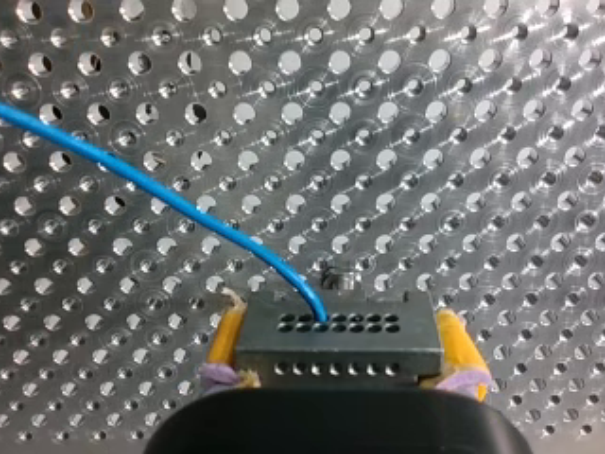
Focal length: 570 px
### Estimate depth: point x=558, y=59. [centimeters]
22.2

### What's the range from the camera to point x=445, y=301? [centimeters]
26.6

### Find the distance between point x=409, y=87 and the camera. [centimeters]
23.2

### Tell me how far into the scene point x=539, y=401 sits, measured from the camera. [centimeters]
28.3

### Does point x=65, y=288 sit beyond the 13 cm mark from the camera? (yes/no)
yes

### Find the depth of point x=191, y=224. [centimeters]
25.7

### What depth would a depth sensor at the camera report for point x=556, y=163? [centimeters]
23.7

